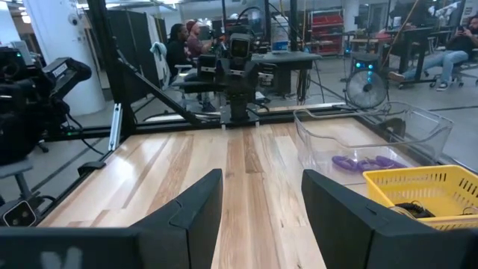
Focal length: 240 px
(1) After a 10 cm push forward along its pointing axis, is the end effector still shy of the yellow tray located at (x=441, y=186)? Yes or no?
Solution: yes
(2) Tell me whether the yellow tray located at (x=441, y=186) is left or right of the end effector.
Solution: right
